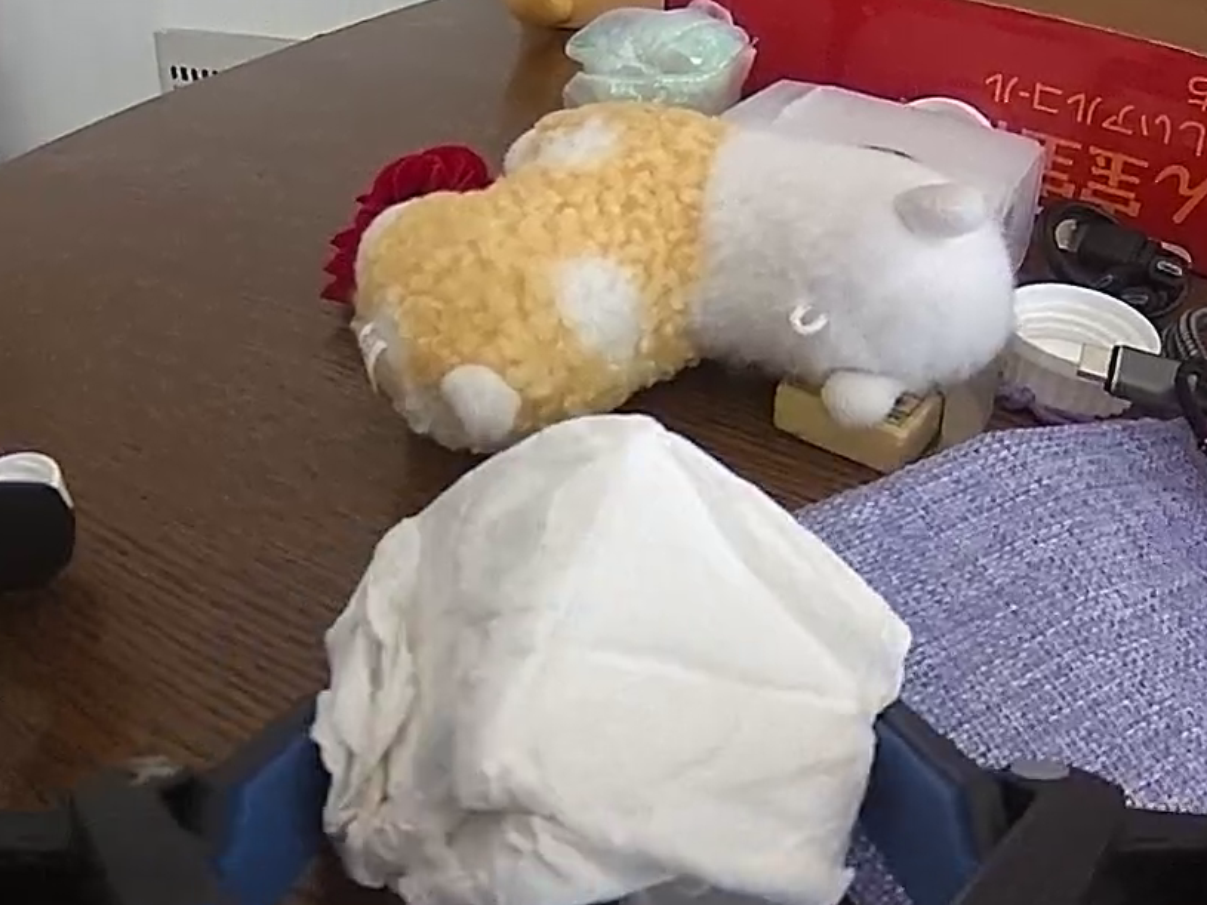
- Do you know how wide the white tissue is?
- 6.7 cm
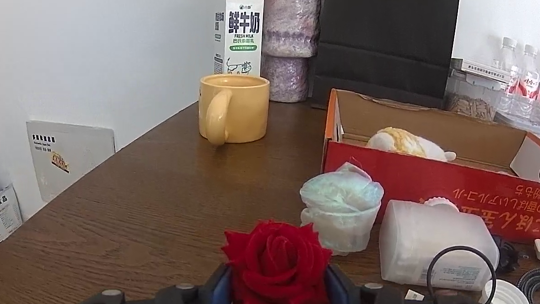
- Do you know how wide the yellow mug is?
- 9.1 cm
